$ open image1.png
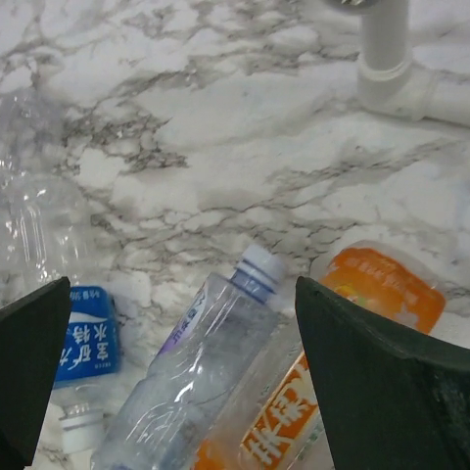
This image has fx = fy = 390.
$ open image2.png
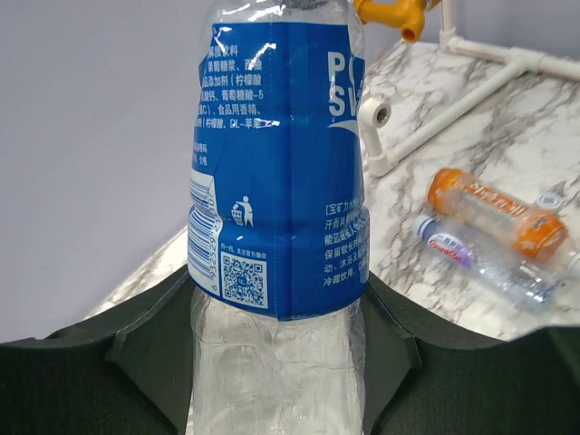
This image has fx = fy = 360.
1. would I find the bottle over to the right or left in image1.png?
left
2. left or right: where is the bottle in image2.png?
right
